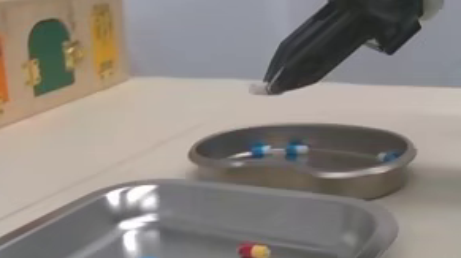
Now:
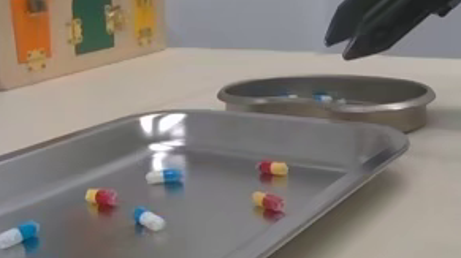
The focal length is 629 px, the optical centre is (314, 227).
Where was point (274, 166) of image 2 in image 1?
[256, 250]
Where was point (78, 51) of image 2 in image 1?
[37, 92]
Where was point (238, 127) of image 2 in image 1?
[214, 201]
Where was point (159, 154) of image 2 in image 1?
[130, 232]
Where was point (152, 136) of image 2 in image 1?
[122, 211]
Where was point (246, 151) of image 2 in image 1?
[224, 228]
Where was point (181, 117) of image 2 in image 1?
[151, 188]
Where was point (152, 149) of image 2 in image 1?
[123, 228]
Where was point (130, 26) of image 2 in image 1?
[91, 60]
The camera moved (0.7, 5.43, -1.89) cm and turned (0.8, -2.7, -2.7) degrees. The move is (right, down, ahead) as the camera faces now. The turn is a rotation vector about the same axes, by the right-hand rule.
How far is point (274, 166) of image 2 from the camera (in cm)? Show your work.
In image 1: (256, 250)
Lens distortion: small
With the camera's turn undone = (256, 250) rotated by (-0.8, 2.7, 2.7) degrees = (285, 257)
Disparity in y = 257 - 166 = 91 px
Pixels from centre = 257 - 227 = 30 px
Depth = (focal length · move down - pixels from centre · move ahead) / disparity = (629 · 5.43 - 30 · (-1.89)) / 91 = (3415.47 - (-56.7)) / 91 = 3472.17 / 91 = 38.2 cm
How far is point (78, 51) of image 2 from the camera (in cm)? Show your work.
In image 1: (37, 92)
Lens distortion: small
With the camera's turn undone = (37, 92) rotated by (-0.8, 2.7, 2.7) degrees = (79, 92)
Disparity in y = 92 - 51 = 41 px
Pixels from centre = 92 - 227 = -135 px
Depth = (focal length · move down - pixels from centre · move ahead) / disparity = (629 · 5.43 - (-135) · (-1.89)) / 41 = (3415.47 - 255.15) / 41 = 3160.32 / 41 = 77.1 cm
